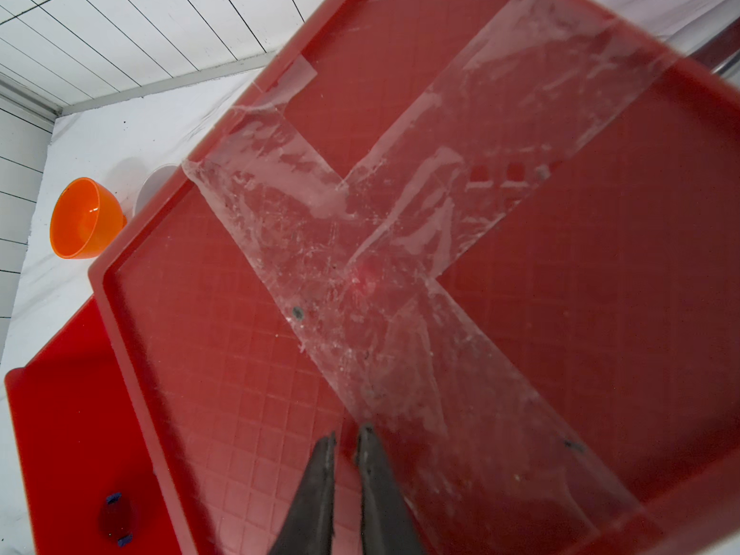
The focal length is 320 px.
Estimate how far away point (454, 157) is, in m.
0.10
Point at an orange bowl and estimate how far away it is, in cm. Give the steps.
Location: (74, 221)
Edges: (56, 255), (108, 190)
Size in pixels = sqrt((108 - 56)**2 + (255 - 190)**2) = 83 px
True size ~ 11.5 cm
Depth = focal length * true size / size in pixels = 320 * 11.5 / 83 = 44.3 cm
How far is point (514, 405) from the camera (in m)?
0.08
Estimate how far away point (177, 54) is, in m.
0.48
